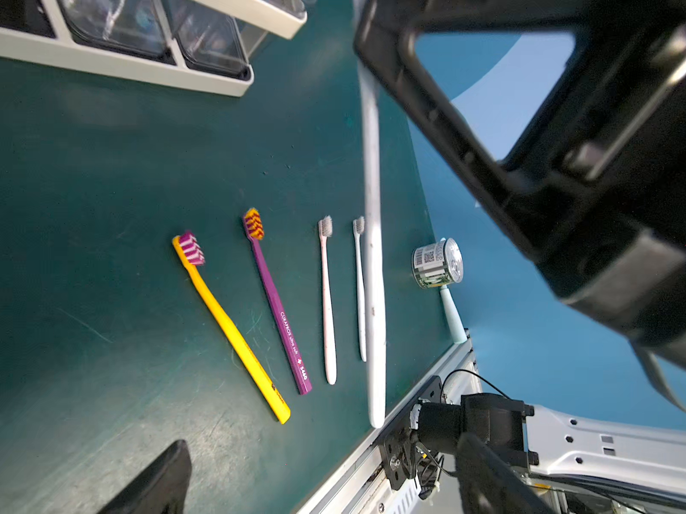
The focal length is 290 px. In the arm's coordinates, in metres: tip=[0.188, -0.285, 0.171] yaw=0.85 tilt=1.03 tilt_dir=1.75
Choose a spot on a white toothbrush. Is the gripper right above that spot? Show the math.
White toothbrush: pixel (324, 225)
Spot straight below the gripper: (158, 402)
Gap right in the picture ≈ 0.154 m
Gap up in the picture ≈ 0.172 m
Picture right, in the arm's axes = (cos(yaw), sin(yaw)) = (cos(0.85), sin(0.85)) = (0.660, 0.751)
Picture up, in the arm's axes = (-sin(yaw), cos(yaw)) = (-0.751, 0.660)
Move = gap right · picture right + gap up · picture up = 0.154 · (0.660, 0.751) + 0.172 · (-0.751, 0.660) = (-0.028, 0.229) m
New position = tip + move = (0.188, -0.285) + (-0.028, 0.229) = (0.160, -0.056) m
Length of the move = √((-0.028)² + 0.229²) = 0.231 m
Lined up (within 0.02 m)? 0.231 ≥ 0.02, so no
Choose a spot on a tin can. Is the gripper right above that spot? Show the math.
Tin can: pixel (438, 259)
Spot straight below the gripper: (158, 402)
Gap right in the picture ≈ 0.387 m
Gap up in the picture ≈ 0.180 m
Picture right, in the arm's axes = (cos(yaw), sin(yaw)) = (cos(0.85), sin(0.85)) = (0.660, 0.751)
Picture up, in the arm's axes = (-sin(yaw), cos(yaw)) = (-0.751, 0.660)
Move = gap right · picture right + gap up · picture up = 0.387 · (0.660, 0.751) + 0.180 · (-0.751, 0.660) = (0.120, 0.409) m
New position = tip + move = (0.188, -0.285) + (0.120, 0.409) = (0.308, 0.124) m
Length of the move = √(0.120² + 0.409²) = 0.426 m
Lined up (within 0.02 m)? 0.426 ≥ 0.02, so no
